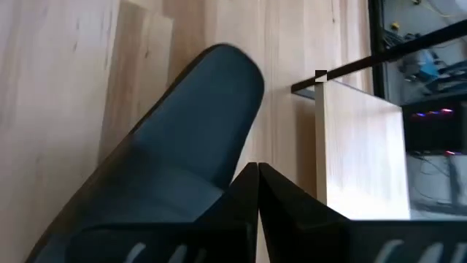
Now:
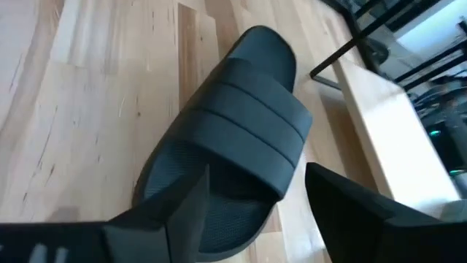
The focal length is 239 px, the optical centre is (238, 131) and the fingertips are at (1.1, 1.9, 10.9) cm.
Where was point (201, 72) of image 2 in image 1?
[137, 106]
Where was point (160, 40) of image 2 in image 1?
[83, 66]
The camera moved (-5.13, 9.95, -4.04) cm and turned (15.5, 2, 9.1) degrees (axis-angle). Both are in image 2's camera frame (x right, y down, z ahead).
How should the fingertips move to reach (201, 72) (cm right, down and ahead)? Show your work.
Match in image 1: (137, 106)
Lens distortion: small
Without the rotation = (137, 106) rotated by (-15.5, -2, -9.1) degrees = (128, 189)
Parallax in y = 189 - 72 = 117 px
Pixels from centre = 189 - 131 = 58 px
Depth = (focal length × move down - pixels from centre × move ahead) / parallax = (239 × 9.95 - 58 × (-4.04)) / 117 = (2378.05 - (-234.32)) / 117 = 2612.37 / 117 = 22.3 cm
Right of the camera = (x - centre x) × depth / focal length = (201 - 238) × 22.3 / 239 = -3.5 cm
Down from the camera = (y - centre y) × depth / focal length = (72 - 131) × 22.3 / 239 = -5.5 cm
Offset = (right, down, depth) - fingertips = (-3.5, -5.5, 22.3) - (1.1, 1.9, 10.9) = (-4.6, -7.4, 11.4) cm
Between the fingers? no
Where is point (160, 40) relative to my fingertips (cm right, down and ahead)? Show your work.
Match in image 1: (83, 66)
Lens distortion: small
Without the rotation = (83, 66) rotated by (-15.5, -2, -9.1) degrees = (71, 157)
Parallax in y = 157 - 40 = 117 px
Pixels from centre = 157 - 131 = 26 px
Depth = (focal length × move down - pixels from centre × move ahead) / parallax = (239 × 9.95 - 26 × (-4.04)) / 117 = (2378.05 - (-105.04)) / 117 = 2483.09 / 117 = 21.2 cm
Right of the camera = (x - centre x) × depth / focal length = (160 - 238) × 21.2 / 239 = -6.9 cm
Down from the camera = (y - centre y) × depth / focal length = (40 - 131) × 21.2 / 239 = -8.1 cm
Offset = (right, down, depth) - fingertips = (-6.9, -8.1, 21.2) - (1.1, 1.9, 10.9) = (-8.0, -10.0, 10.3) cm
Between the fingers? no
